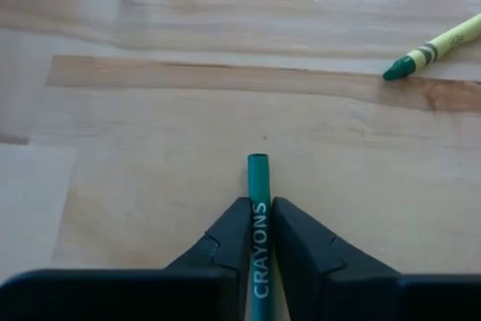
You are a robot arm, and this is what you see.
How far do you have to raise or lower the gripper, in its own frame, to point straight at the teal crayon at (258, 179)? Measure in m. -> up 0.023 meters
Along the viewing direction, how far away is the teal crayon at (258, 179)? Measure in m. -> 0.081 meters
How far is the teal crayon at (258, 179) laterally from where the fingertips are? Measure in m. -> left 0.004 meters
